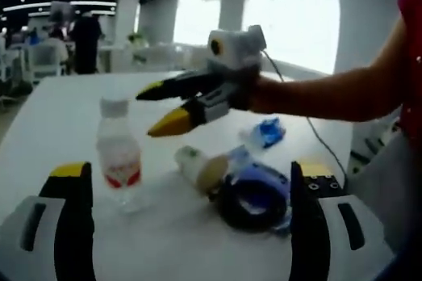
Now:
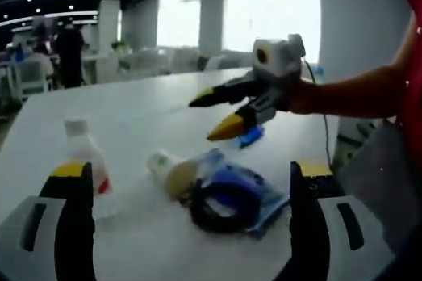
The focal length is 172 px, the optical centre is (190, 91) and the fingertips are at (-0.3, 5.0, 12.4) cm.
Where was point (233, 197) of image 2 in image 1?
[261, 195]
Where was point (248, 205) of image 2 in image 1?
[275, 204]
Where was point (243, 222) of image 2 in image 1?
[271, 220]
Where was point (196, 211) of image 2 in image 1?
[225, 207]
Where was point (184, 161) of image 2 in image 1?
[215, 157]
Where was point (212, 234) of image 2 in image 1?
[241, 231]
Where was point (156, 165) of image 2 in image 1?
[186, 158]
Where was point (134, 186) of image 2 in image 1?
[162, 180]
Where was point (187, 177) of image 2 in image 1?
[218, 172]
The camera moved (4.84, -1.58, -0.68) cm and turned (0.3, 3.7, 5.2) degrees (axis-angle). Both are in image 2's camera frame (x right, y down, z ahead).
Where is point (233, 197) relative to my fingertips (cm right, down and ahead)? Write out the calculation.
Same point in image 1: (261, 195)
Lens distortion: too large to triangulate
Depth by eye ≈ 25.7 cm
Right of the camera ≈ 7.7 cm
Down from the camera ≈ 18.9 cm
Offset = (right, down, depth) - fingertips = (7.7, 18.9, 25.7) - (-0.3, 5.0, 12.4) = (8.0, 13.9, 13.3) cm
Between the fingers? no
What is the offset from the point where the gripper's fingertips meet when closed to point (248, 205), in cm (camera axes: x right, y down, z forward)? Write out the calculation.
Same point in image 1: (275, 204)
Lens distortion: too large to triangulate
Depth by eye ≈ 23.1 cm
Right of the camera ≈ 9.8 cm
Down from the camera ≈ 19.2 cm
Offset = (right, down, depth) - fingertips = (9.8, 19.2, 23.1) - (-0.3, 5.0, 12.4) = (10.1, 14.2, 10.7) cm
Between the fingers? no
